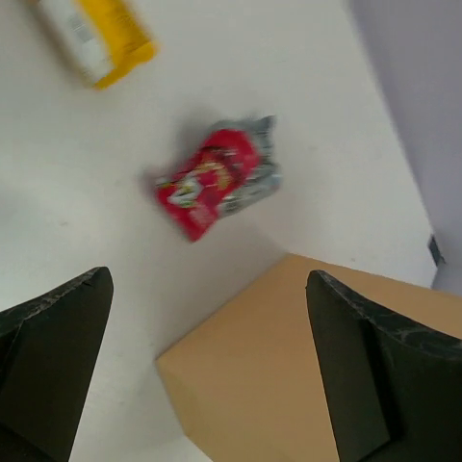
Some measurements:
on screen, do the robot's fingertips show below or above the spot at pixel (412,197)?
Below.

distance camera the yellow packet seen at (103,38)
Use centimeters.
Roughly 24.6 cm.

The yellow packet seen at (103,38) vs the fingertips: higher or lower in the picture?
Higher.

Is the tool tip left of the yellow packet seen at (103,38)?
No.

